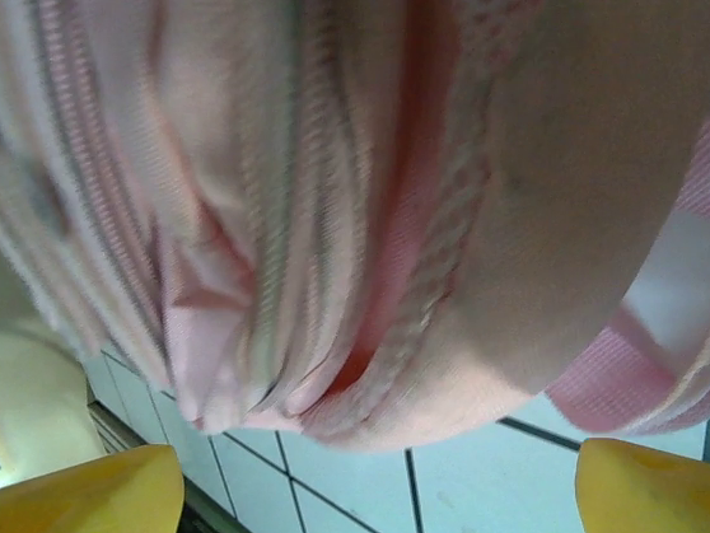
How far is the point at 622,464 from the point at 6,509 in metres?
0.090

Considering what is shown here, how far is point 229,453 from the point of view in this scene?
13.74 inches

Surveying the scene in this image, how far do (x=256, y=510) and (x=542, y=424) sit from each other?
0.277m

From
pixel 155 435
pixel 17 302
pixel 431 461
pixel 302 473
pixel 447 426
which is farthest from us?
pixel 17 302

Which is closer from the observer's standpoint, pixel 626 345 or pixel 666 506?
pixel 666 506

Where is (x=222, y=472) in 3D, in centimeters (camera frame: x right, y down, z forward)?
(-10.1, 15.6, 37.7)

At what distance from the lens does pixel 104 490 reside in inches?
2.83

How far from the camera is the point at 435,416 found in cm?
8.7

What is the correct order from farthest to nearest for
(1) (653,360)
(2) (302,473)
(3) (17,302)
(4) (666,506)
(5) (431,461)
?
(3) (17,302), (2) (302,473), (5) (431,461), (1) (653,360), (4) (666,506)

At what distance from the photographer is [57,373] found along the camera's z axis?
25.37 inches

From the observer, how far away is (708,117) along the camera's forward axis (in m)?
0.093

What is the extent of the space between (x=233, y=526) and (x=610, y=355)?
0.386m

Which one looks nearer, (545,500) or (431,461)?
(545,500)

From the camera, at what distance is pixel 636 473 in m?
0.072

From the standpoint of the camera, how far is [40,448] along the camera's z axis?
2.101ft

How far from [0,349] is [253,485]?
0.438 metres

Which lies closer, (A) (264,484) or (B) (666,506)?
(B) (666,506)

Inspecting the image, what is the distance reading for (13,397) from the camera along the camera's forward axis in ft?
2.007

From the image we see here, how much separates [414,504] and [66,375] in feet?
1.962

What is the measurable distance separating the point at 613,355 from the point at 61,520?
0.387 feet

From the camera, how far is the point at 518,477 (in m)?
0.161

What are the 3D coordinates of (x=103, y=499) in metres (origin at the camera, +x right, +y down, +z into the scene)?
(-0.035, 0.033, 0.070)

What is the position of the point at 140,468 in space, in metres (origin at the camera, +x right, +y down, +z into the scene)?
(-0.034, 0.032, 0.079)
